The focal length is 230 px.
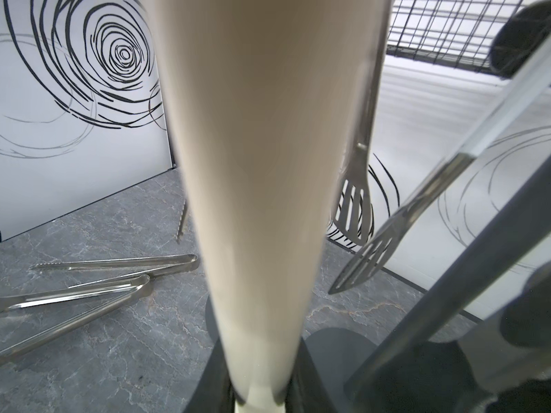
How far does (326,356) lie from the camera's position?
0.303m

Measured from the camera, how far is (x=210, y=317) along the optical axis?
31.6cm

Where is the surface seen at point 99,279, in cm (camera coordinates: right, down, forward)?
(-26.9, 10.5, 33.3)

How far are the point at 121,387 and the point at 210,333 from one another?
0.107m

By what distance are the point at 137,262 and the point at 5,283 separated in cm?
17.6

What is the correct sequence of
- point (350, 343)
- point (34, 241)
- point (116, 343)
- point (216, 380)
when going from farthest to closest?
1. point (34, 241)
2. point (350, 343)
3. point (116, 343)
4. point (216, 380)

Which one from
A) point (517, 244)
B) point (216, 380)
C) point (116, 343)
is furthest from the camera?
point (116, 343)

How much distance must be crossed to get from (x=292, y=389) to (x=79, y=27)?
1.982ft

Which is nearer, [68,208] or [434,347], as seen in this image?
[434,347]

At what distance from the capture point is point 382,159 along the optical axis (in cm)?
40.2

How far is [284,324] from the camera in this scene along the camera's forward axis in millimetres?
51

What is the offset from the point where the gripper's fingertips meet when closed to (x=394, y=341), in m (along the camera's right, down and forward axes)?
(0.105, 0.054, 0.105)

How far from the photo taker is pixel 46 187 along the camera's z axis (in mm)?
434

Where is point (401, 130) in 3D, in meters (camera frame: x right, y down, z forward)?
(0.190, -0.108, 0.370)

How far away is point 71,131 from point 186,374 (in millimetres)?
485

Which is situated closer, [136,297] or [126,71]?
[136,297]

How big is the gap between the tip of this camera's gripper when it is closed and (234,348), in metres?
0.043

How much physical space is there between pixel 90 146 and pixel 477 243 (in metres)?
0.636

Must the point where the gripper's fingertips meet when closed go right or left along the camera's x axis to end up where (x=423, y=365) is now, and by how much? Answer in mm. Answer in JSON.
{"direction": "right", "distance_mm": 69}

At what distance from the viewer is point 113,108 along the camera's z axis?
1.599 ft

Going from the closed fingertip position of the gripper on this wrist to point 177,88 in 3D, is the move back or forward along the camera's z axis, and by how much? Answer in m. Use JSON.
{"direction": "back", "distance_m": 0.062}

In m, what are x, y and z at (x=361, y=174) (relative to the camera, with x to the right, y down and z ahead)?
(0.064, -0.022, 0.179)

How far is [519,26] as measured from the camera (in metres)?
0.164

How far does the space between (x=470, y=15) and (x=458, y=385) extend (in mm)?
359

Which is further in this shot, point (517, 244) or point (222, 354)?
point (517, 244)

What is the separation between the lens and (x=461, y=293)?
15.2 cm

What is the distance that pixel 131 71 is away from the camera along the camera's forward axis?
1.619 feet
